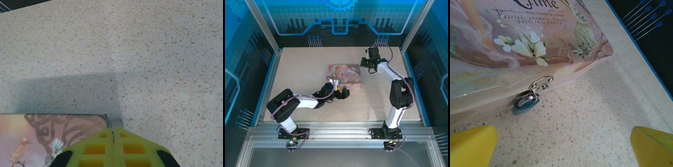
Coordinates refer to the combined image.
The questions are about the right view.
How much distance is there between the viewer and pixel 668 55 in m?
0.504

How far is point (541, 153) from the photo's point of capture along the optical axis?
0.152m

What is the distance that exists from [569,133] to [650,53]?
1.754 feet

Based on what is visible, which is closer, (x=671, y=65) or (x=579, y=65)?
(x=579, y=65)

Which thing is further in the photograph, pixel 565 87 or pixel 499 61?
pixel 565 87

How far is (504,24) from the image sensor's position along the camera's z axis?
3.70 inches

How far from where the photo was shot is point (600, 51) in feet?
0.501

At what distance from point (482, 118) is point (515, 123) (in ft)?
0.110

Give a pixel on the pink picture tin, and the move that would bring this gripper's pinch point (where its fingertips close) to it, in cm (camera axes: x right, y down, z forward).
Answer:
[530, 45], offset (-2.4, -6.2, 0.6)

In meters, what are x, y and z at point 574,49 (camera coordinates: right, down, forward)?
(0.013, -0.031, 0.127)

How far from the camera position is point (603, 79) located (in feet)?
0.952

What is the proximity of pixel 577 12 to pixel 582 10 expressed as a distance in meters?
0.014

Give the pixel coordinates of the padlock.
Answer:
(526, 102)

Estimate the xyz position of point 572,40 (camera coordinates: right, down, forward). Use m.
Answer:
(0.011, -0.042, 0.132)

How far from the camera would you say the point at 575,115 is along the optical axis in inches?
8.02

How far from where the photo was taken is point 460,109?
72 millimetres

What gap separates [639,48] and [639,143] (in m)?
0.585

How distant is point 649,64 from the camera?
537 millimetres

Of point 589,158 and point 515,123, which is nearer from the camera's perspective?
point 515,123
